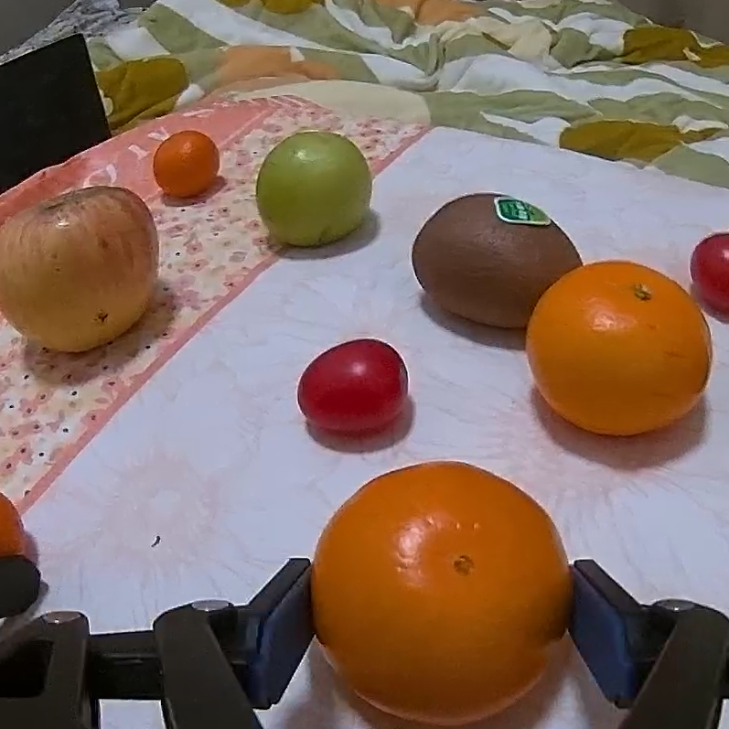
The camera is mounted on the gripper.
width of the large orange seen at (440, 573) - 53 mm
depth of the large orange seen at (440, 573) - 128 mm
